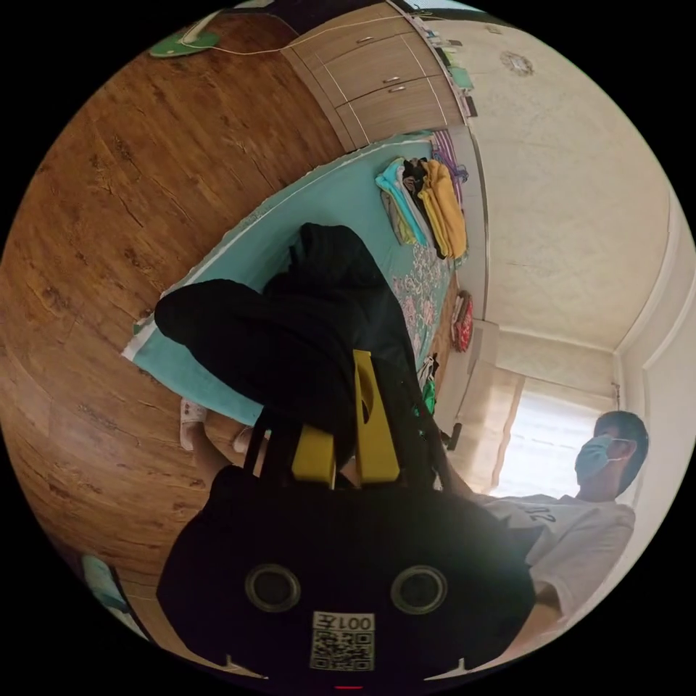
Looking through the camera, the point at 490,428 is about 63 inches away.
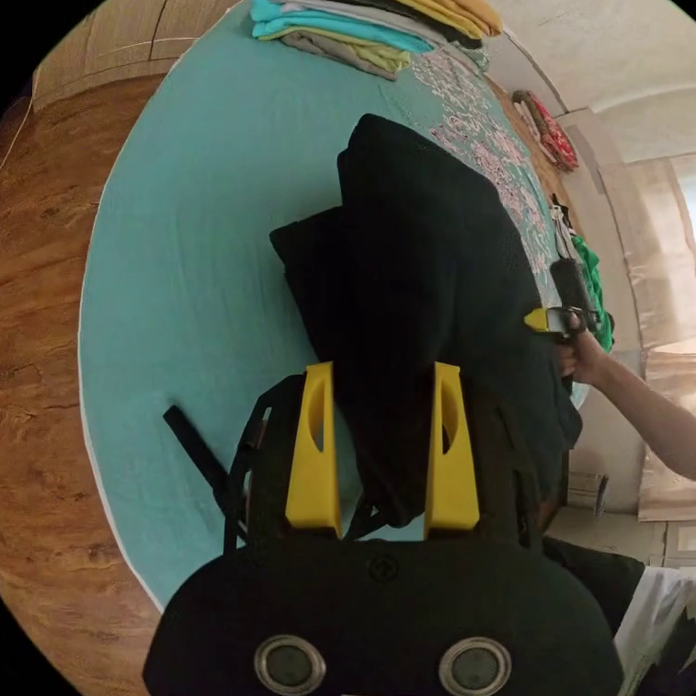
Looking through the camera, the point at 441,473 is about 3 inches away.
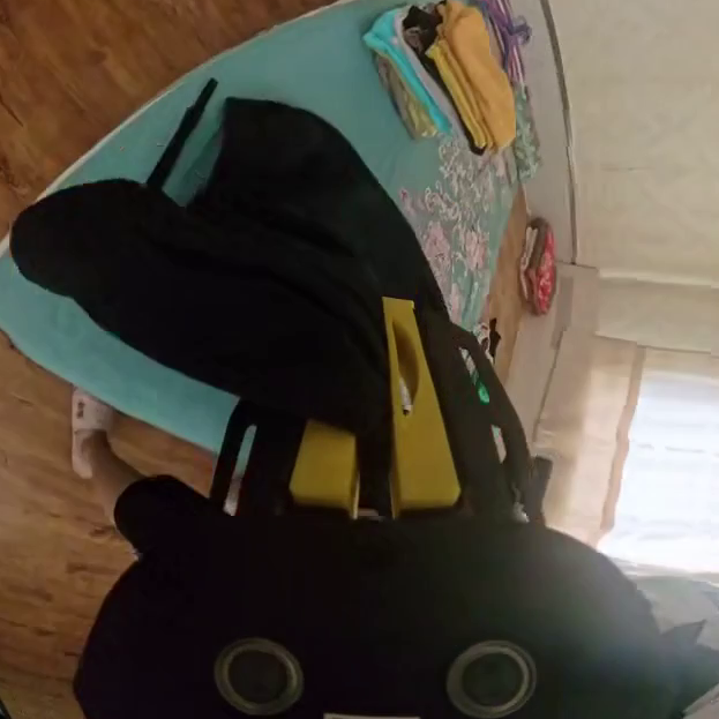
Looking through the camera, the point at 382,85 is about 19 inches away.
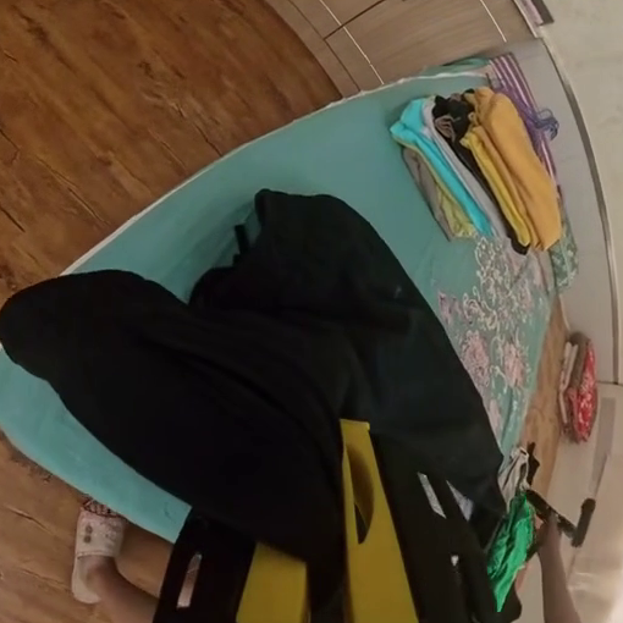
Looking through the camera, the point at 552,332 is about 58 inches away.
